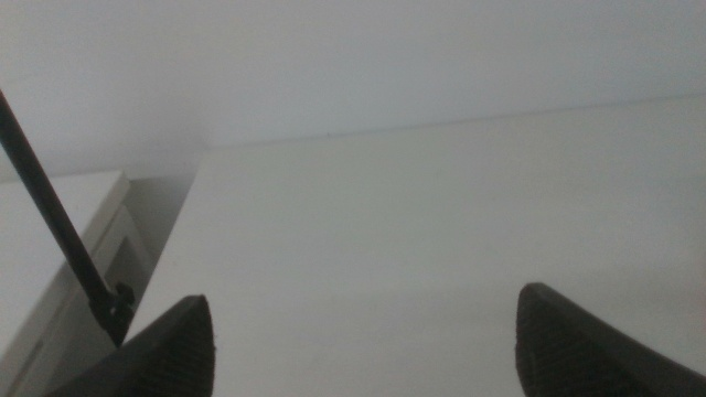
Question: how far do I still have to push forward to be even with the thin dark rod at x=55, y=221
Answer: 33.0cm

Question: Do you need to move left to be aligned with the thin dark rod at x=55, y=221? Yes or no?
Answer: Yes

